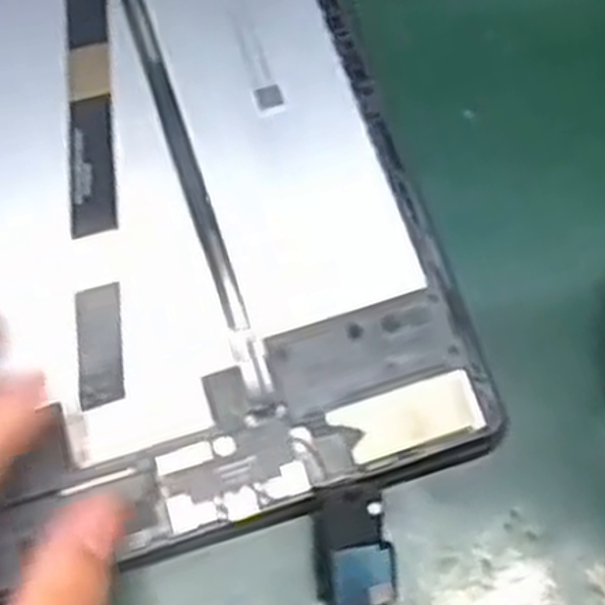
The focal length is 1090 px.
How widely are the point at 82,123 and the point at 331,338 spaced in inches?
3.99

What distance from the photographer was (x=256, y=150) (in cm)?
33.1

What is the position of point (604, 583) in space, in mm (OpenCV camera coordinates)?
(86, 80, 317)

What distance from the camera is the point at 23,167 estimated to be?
325 mm

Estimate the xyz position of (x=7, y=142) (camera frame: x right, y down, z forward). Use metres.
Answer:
(-0.089, -0.048, 0.327)

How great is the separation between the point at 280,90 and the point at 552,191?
9.7 cm

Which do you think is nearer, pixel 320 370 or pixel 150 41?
pixel 320 370

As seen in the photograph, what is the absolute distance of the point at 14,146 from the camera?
32.7cm

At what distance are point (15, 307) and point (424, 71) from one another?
0.516 feet

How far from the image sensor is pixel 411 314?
311 mm

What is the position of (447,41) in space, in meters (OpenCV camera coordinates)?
(0.050, -0.091, 0.371)

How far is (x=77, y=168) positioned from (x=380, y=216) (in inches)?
3.62

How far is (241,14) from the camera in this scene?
344mm

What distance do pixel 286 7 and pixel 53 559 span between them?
0.183 metres

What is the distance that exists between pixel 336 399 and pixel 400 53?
13.1cm

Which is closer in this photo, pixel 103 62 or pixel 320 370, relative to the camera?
pixel 320 370

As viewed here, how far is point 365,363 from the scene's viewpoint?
30.8 cm

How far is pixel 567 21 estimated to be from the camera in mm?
375

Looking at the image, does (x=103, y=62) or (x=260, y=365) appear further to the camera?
(x=103, y=62)

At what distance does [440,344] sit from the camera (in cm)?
30.9

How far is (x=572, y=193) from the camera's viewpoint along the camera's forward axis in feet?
1.170
